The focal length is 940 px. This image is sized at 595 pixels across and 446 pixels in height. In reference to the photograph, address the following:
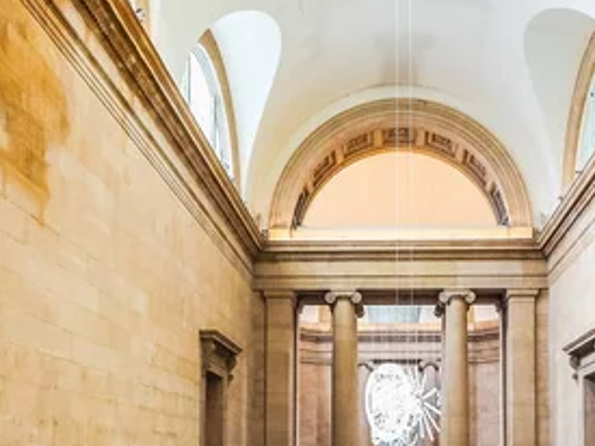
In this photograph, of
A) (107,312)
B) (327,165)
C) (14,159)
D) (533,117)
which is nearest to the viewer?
(14,159)

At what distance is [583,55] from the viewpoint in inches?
735

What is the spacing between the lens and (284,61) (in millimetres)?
19506

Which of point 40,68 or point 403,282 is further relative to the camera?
point 403,282

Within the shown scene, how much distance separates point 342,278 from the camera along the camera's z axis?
2236cm

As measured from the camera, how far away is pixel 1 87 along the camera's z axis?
8413 mm

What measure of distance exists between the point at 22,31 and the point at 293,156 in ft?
47.1

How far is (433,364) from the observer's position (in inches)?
1302

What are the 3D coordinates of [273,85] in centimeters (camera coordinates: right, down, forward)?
(-46, -280, 1973)

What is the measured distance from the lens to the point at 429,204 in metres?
26.7

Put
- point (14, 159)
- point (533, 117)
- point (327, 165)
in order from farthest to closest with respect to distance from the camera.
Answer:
1. point (327, 165)
2. point (533, 117)
3. point (14, 159)

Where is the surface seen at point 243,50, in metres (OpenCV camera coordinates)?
(-1.05, -3.41, 19.30)

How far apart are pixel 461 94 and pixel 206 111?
7326 mm

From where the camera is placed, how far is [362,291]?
882 inches

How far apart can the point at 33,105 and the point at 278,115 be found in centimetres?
1240

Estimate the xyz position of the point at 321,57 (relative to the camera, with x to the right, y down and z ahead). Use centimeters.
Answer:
(55, -361, 2105)

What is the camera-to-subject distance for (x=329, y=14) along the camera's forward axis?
19.9 meters

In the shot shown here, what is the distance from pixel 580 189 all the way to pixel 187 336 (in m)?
7.71

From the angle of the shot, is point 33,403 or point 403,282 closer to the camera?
point 33,403

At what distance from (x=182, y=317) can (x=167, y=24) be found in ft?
14.5

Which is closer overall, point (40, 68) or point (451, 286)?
point (40, 68)

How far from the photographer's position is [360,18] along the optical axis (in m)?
20.6

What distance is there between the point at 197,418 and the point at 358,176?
1322 centimetres
